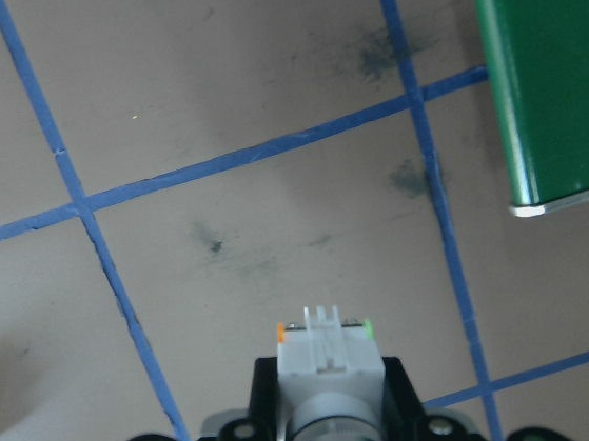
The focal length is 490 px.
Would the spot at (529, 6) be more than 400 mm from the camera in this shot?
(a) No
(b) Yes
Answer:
a
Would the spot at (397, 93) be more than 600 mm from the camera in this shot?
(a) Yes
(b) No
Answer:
b
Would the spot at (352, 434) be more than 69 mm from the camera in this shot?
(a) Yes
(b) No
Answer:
a
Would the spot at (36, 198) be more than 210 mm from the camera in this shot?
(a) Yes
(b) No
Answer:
a
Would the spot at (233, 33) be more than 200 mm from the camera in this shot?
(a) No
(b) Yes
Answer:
b
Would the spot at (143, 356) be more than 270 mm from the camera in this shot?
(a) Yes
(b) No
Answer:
a
